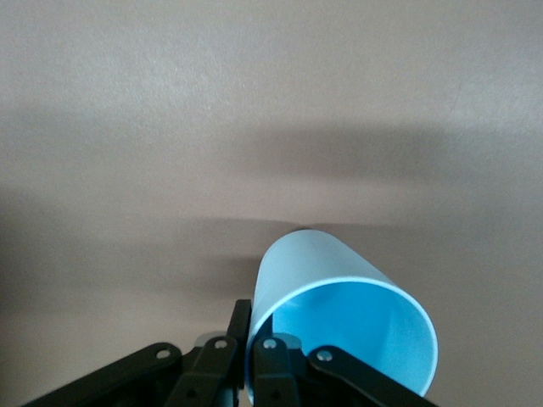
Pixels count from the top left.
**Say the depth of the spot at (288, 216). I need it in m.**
The camera is 0.212 m from the spot at (288, 216).

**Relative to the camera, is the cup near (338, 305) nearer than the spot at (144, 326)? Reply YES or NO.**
YES

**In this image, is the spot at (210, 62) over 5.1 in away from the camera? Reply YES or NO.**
YES

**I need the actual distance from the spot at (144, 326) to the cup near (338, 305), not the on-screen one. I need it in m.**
roughly 0.140 m

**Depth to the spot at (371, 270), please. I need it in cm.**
I'd estimate 14.4 cm.

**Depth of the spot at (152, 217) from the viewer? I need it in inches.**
Roughly 8.4 in from the viewpoint.

